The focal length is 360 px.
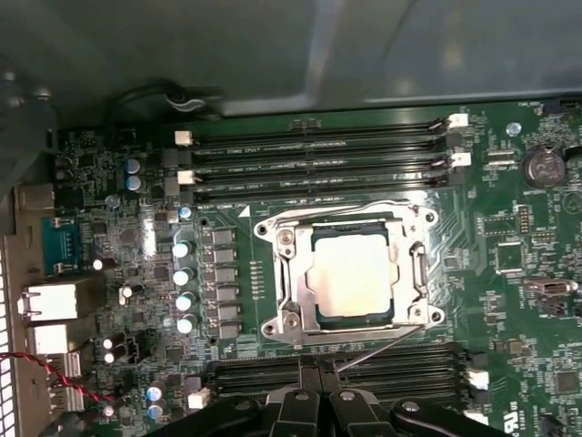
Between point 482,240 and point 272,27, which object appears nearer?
point 272,27

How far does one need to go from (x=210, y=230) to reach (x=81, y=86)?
90 millimetres

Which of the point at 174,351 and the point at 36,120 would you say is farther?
the point at 174,351

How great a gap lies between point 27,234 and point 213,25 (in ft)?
0.45

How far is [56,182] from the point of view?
0.19 m

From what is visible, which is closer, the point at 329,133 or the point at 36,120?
the point at 36,120

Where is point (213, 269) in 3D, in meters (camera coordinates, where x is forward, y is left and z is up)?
(0.199, 0.042, -0.025)

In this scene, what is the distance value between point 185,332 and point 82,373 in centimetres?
5.6

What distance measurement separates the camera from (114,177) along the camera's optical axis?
199 mm

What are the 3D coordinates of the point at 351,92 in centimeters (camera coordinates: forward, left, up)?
(18.1, -3.1, 6.6)

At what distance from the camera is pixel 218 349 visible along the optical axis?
0.20 meters

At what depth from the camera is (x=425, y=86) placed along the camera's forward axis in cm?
18.0

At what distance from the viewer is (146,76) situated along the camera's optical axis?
0.15 metres

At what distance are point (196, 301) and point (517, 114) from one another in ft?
0.69

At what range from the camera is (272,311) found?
0.660 feet

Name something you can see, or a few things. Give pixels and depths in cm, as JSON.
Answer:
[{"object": "green motherboard", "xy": [509, 264], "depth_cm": 20.4}]

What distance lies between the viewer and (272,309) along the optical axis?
0.660ft

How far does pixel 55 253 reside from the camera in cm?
19.1
